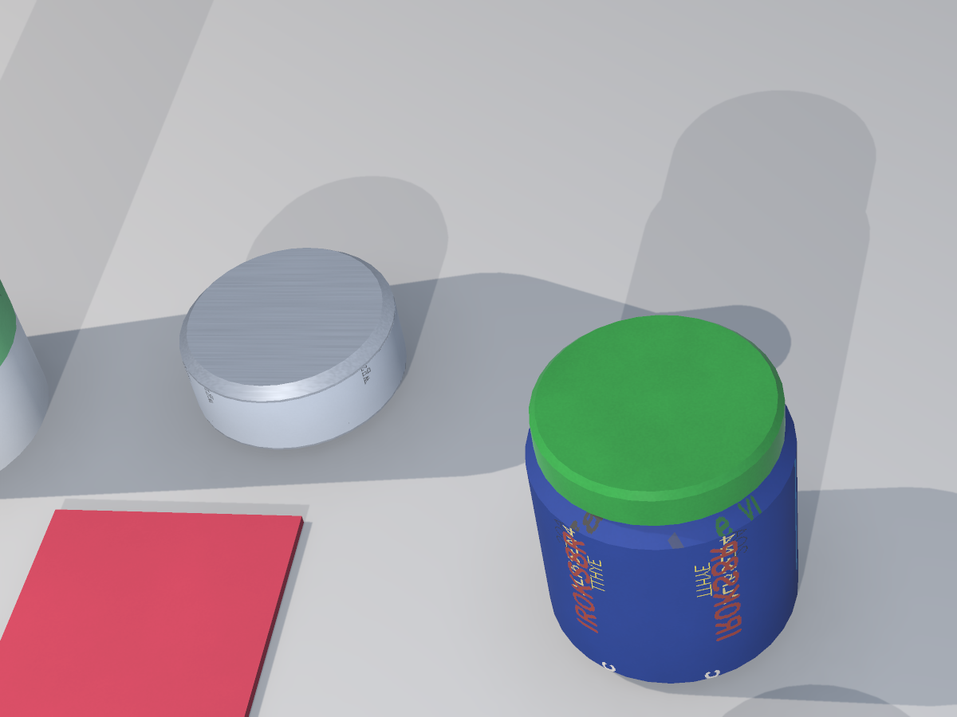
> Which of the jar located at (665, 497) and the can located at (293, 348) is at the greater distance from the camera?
the can
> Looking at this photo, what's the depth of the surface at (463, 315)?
26.6 inches
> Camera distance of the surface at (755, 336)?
25.3 inches
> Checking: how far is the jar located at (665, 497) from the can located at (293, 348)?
7.9 inches
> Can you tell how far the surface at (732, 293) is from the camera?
26.0 inches
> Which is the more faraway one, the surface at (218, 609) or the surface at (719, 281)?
the surface at (719, 281)
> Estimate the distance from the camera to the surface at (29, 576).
23.7 inches
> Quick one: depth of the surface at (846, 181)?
27.6 inches
